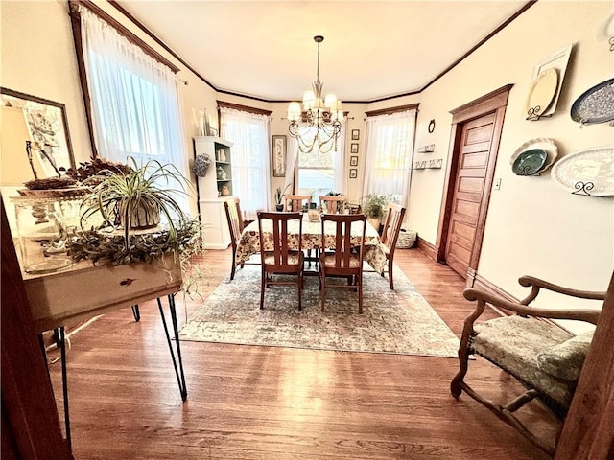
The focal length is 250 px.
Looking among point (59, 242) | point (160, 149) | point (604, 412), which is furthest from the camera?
point (160, 149)

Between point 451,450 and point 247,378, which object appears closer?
point 451,450

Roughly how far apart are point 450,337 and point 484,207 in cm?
154

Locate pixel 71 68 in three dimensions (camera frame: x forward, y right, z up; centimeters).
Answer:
(195, -186, 127)

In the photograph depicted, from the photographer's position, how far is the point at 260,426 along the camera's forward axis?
1302 mm

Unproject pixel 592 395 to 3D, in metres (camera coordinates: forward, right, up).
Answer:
(0.85, 0.98, -0.57)

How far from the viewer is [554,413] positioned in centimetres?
116

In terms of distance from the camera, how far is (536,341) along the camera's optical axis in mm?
1307

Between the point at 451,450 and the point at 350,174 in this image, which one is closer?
the point at 451,450

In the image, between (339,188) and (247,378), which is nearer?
(247,378)

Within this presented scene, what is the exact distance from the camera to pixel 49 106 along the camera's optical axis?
69.6 inches

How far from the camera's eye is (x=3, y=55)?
149cm

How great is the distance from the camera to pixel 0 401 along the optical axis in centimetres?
68

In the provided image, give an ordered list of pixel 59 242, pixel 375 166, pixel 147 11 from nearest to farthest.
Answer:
pixel 59 242 → pixel 147 11 → pixel 375 166

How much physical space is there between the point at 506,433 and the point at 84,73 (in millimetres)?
3758

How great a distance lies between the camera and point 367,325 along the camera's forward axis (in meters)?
2.17

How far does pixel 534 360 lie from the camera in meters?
1.18

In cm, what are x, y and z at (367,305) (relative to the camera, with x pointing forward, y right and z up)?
(249, 61, -76)

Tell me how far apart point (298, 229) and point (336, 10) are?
6.59 ft

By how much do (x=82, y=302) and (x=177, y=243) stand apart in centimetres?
38

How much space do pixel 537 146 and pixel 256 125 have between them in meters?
4.31

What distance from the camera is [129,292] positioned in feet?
3.37

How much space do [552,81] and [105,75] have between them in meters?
3.68
